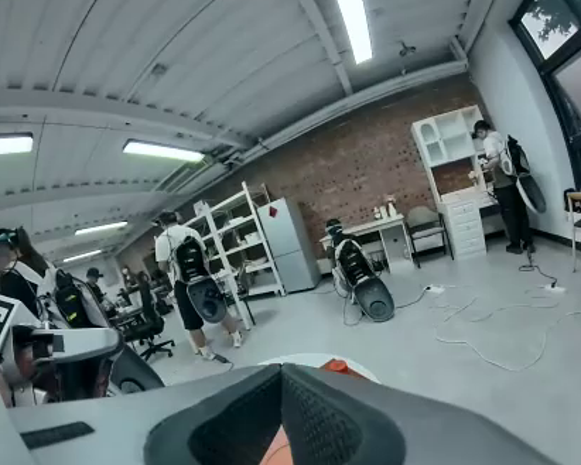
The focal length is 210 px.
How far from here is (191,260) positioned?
6.541ft

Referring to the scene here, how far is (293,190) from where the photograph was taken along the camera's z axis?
4.006m

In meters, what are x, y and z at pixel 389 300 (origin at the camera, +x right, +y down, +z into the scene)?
(0.939, 0.621, 1.842)

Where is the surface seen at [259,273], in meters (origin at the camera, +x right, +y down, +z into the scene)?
(-0.677, 0.887, 4.526)

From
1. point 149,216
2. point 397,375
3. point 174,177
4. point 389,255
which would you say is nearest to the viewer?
point 397,375

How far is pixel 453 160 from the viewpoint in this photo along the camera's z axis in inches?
103.76

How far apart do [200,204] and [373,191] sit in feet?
10.803

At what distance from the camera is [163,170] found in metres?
3.834

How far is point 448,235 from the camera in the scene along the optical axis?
2.578 metres

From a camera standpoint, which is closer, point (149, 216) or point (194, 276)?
point (194, 276)

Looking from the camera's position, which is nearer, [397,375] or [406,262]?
[397,375]

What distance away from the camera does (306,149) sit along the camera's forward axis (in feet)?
12.491

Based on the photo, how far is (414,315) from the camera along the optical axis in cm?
166.7

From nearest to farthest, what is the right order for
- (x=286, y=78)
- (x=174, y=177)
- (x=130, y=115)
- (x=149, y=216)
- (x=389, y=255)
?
(x=130, y=115) → (x=286, y=78) → (x=389, y=255) → (x=174, y=177) → (x=149, y=216)

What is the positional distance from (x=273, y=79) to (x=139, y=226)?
5.109 meters

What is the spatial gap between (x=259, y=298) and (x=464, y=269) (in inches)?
130.91

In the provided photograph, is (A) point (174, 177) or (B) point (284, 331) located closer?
(B) point (284, 331)

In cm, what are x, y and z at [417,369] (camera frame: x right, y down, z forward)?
(81.4, 83.5, 106.1)

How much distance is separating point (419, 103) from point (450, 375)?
3670 millimetres

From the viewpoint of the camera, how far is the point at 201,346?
1.988 meters

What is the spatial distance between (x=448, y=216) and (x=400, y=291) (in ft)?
3.878

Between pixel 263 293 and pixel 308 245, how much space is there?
4.632ft

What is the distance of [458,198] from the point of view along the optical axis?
2.387 m
